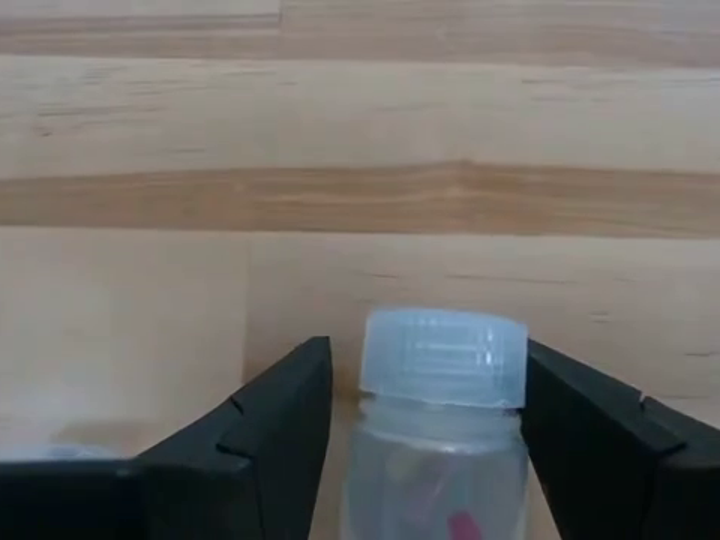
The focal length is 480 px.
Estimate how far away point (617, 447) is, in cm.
6.5
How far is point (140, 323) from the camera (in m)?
0.116
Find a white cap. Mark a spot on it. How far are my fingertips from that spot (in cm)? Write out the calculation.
Where the fingertips would meet: pixel (427, 352), depth: about 10.9 cm
White cap: pixel (438, 360), depth: about 9.4 cm
Ahead = object depth - fingertip depth = 9.4 - 10.9 = -1.5 cm
Right of the fingertips: about 0.1 cm
Down from the fingertips: about -0.1 cm
Straight-line distance = sqrt(ahead^2 + right^2 + down^2) = sqrt((-1.5)^2 + 0.1^2 + (-0.1)^2) = 1.5 cm
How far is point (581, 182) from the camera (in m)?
0.124
